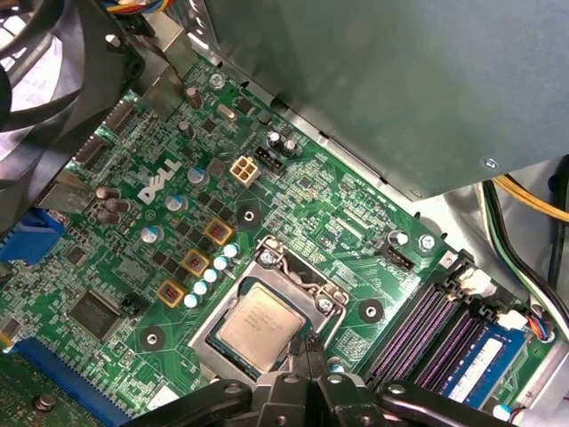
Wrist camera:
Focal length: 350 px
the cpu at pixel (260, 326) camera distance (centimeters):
16.5
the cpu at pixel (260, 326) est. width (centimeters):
3.0
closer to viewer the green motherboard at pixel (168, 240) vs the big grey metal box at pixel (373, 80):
big grey metal box
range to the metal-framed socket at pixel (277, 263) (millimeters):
170
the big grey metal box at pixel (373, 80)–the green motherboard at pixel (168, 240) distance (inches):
4.7
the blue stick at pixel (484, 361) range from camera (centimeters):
14.8
